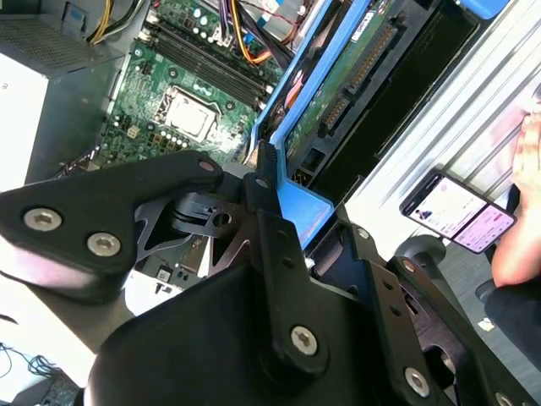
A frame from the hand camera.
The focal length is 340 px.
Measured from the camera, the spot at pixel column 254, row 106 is 39.4 cm away.
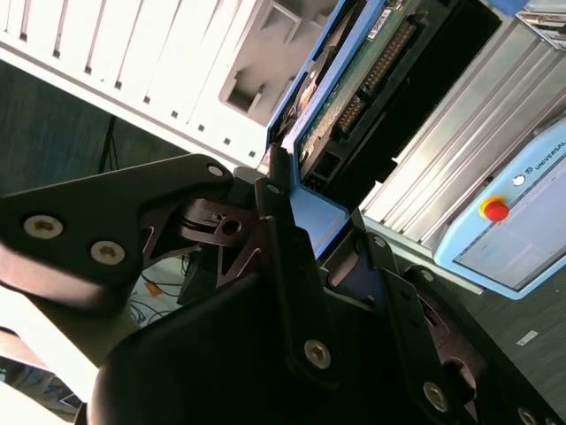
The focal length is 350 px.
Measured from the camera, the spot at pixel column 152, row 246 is 9.8 cm away.
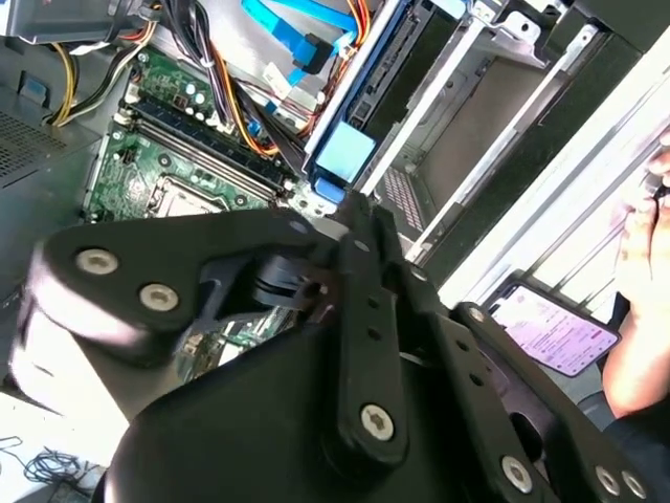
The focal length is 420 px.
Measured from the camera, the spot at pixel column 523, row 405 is 10.3 cm away.
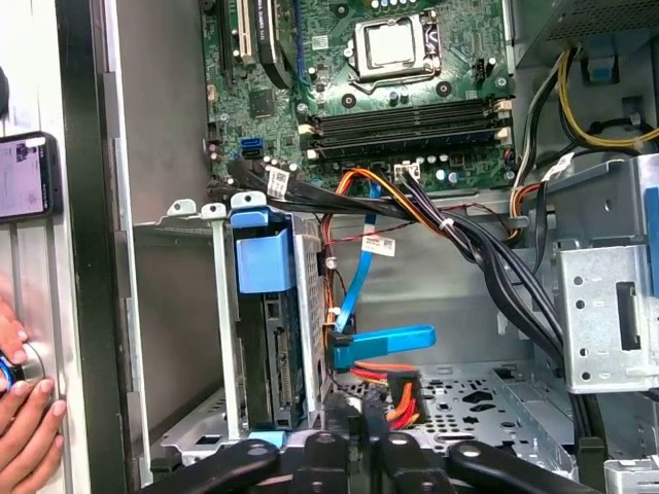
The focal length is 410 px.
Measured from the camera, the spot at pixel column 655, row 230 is 16.2 cm away.
